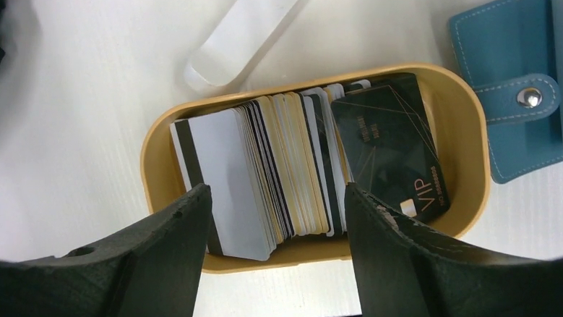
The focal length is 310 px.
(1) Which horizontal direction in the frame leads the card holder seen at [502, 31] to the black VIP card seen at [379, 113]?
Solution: Left.
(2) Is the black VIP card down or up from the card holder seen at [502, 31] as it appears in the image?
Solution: Down.
